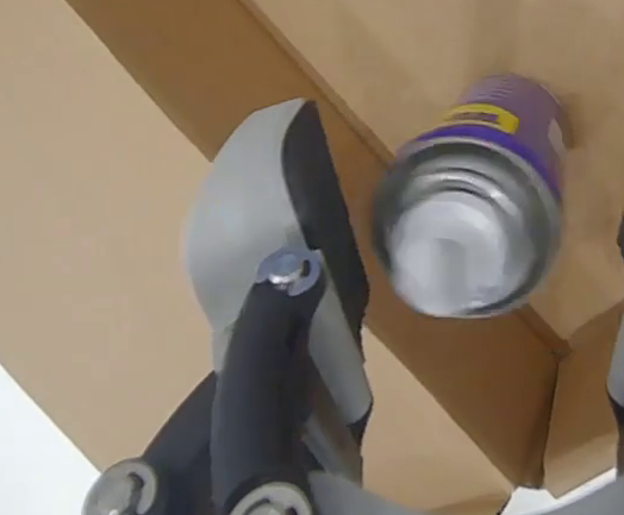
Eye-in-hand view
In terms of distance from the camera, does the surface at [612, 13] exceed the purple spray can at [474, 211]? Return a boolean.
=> true
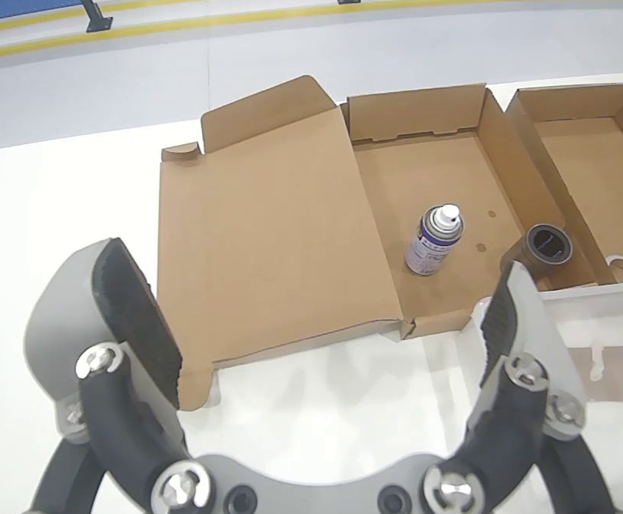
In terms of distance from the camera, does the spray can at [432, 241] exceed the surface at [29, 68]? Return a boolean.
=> false
